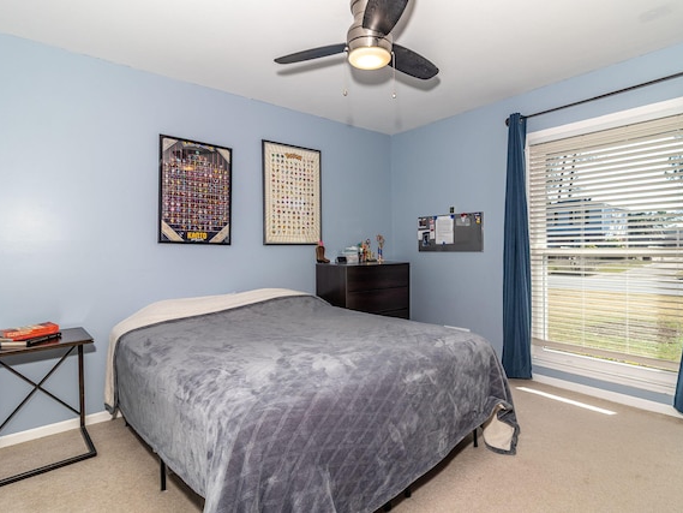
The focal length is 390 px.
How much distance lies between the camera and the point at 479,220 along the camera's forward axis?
12.4ft

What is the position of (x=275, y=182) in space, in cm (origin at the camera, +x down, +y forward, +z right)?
(-70, 368, -62)

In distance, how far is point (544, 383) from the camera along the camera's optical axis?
10.8 feet

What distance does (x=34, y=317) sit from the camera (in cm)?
261

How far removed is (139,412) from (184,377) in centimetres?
61

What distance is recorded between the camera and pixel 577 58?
2.77 m

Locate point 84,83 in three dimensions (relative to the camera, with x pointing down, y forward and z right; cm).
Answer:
(-120, 278, -178)

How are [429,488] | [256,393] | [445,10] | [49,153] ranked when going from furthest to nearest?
[49,153] → [445,10] → [429,488] → [256,393]

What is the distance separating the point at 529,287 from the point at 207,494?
116 inches

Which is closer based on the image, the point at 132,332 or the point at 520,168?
the point at 132,332

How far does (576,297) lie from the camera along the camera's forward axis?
3.18m

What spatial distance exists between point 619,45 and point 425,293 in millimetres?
2741

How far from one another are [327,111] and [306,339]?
2533mm

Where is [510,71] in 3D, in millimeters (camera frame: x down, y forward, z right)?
(-1463, 2995, 1342)

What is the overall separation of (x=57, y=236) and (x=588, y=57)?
3947 mm

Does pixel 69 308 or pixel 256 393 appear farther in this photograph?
pixel 69 308

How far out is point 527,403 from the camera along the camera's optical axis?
2.90 m

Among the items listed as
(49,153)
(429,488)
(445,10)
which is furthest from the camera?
(49,153)

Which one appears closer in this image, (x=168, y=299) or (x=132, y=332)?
(x=132, y=332)

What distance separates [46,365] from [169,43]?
2296 mm

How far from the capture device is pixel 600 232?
2990 mm

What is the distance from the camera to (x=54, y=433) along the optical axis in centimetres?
268

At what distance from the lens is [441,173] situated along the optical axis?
13.5ft
